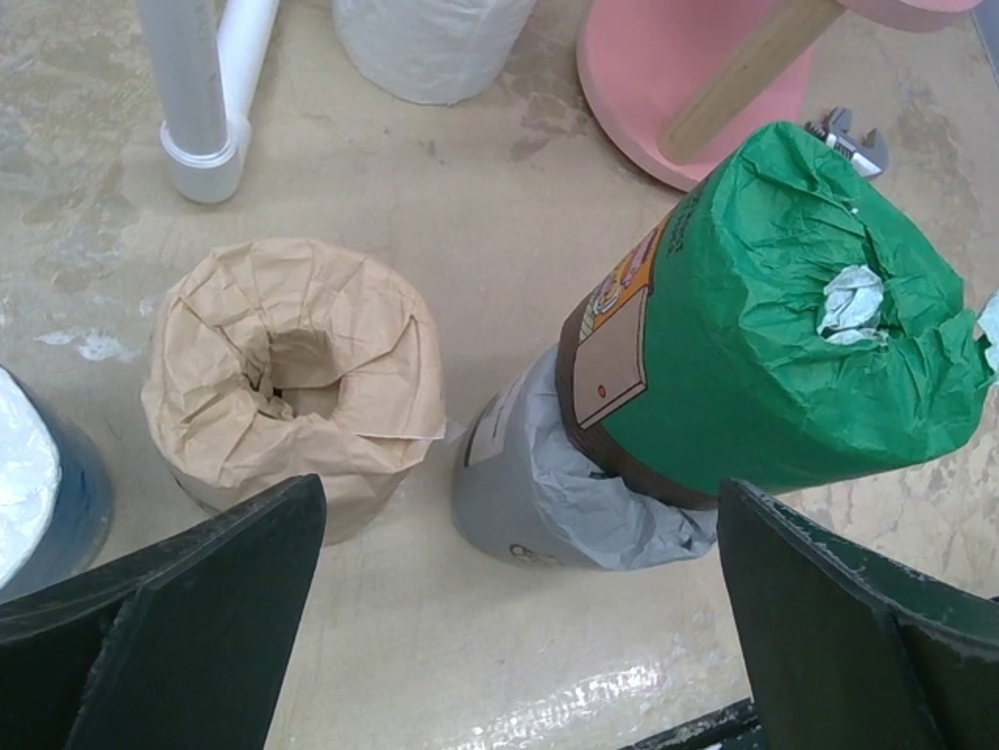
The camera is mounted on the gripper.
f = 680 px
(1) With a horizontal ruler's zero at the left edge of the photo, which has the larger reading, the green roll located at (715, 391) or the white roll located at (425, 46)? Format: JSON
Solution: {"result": "the green roll"}
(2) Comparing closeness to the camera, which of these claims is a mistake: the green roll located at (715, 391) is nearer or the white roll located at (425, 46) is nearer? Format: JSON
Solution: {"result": "the white roll is nearer"}
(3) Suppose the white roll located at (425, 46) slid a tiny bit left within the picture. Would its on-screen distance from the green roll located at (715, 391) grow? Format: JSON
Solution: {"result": "yes"}
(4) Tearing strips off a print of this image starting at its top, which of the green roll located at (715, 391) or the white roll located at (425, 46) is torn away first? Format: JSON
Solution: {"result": "the white roll"}
